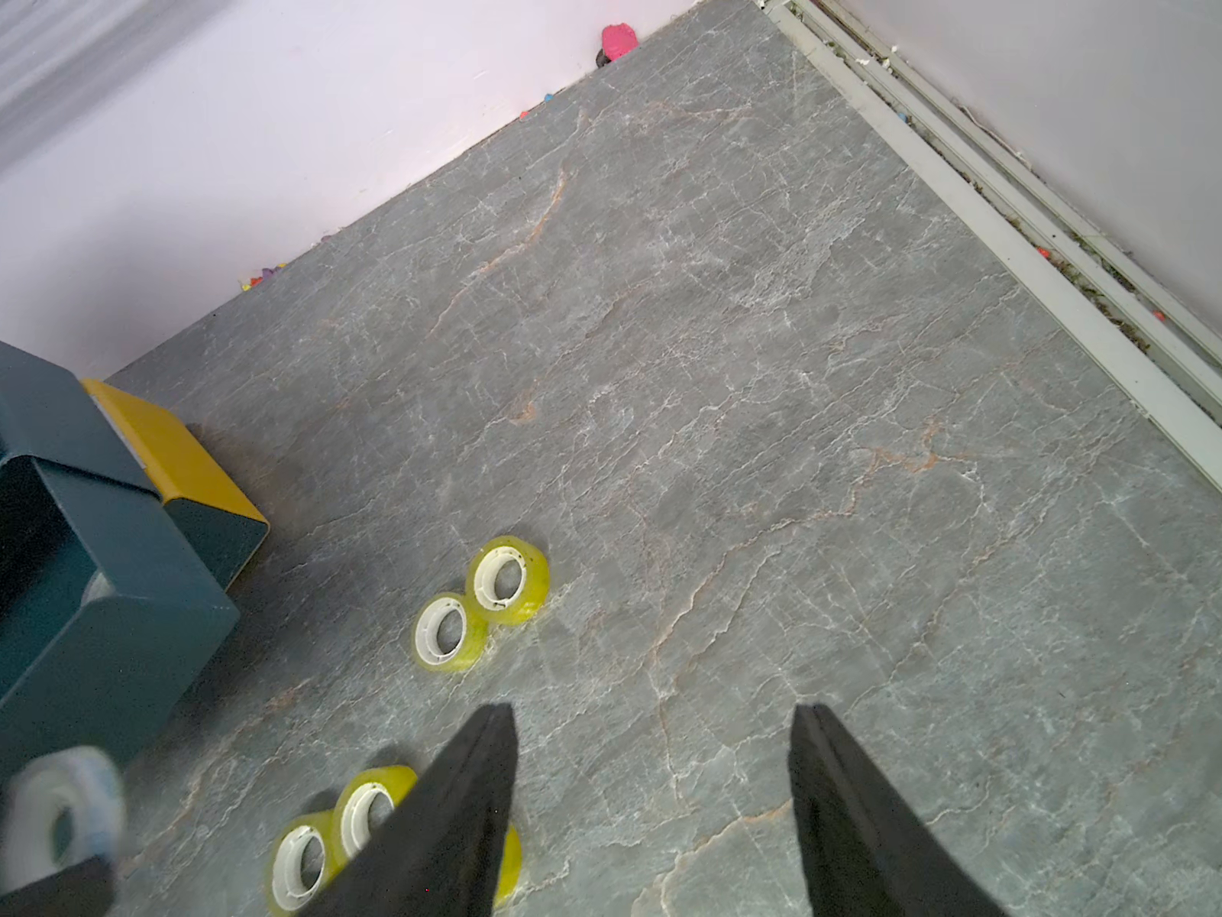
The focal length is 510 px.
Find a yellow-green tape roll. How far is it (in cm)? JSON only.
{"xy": [513, 609], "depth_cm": 30.2}
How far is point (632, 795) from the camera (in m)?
0.26
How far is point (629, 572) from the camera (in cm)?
30.5
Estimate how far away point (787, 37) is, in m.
0.44
